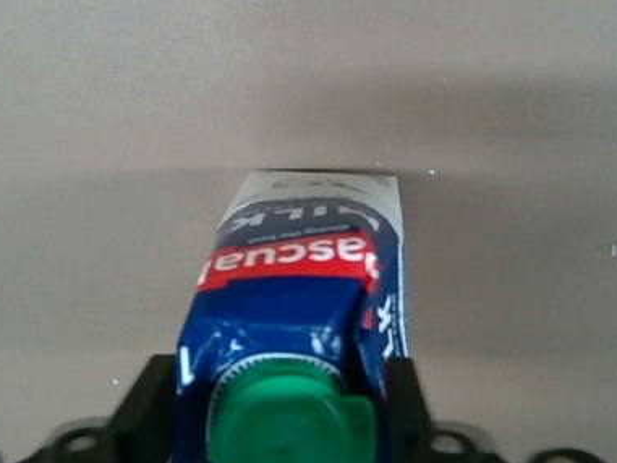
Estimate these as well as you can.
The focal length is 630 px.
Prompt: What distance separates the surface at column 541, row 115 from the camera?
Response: 305 millimeters.

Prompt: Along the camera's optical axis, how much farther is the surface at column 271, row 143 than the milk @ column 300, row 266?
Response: 156 millimeters.

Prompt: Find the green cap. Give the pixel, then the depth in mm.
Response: column 282, row 441, 137 millimeters

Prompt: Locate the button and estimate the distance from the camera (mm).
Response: No button visible.

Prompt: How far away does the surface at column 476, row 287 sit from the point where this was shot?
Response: 332 millimeters.

